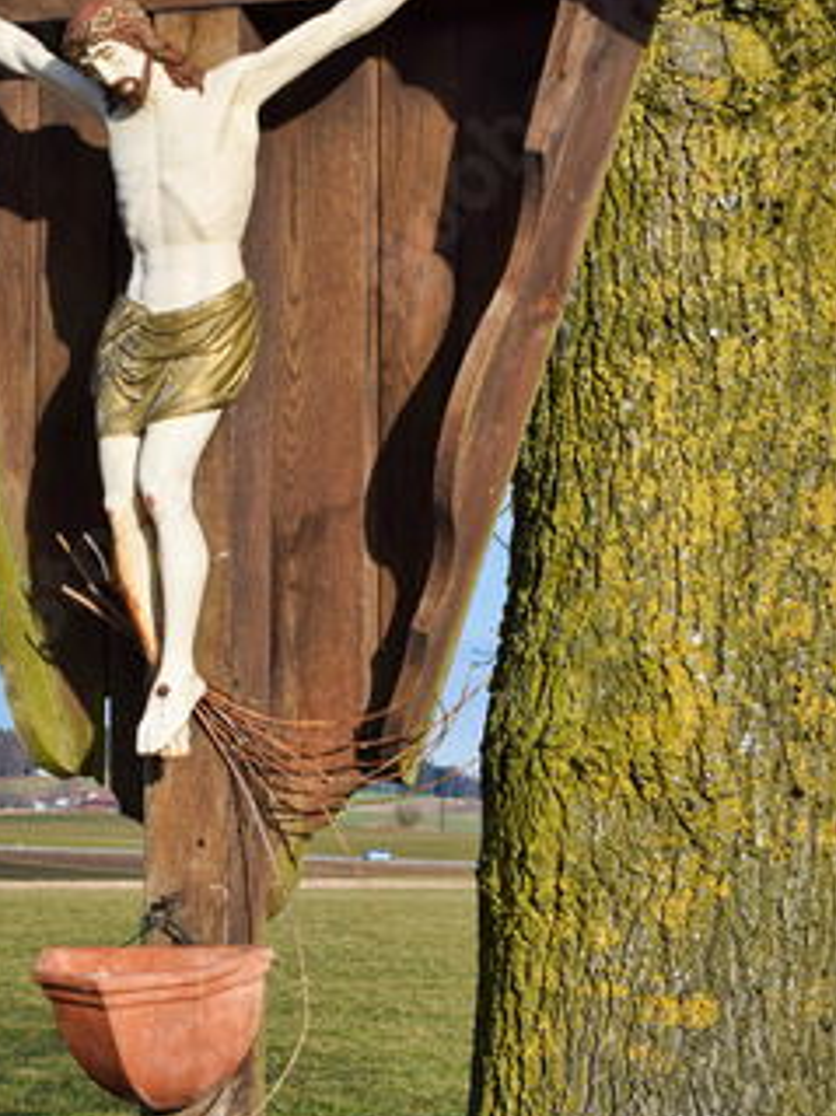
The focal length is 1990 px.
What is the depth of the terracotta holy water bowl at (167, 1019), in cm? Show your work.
Edges: (34, 973), (267, 973)
Real span ≈ 36.1 cm
Apparent span = 267 - 34 = 233 px
Depth = focal length * real span / apparent span = 1990 * 36.1 / 233 = 308.3 cm
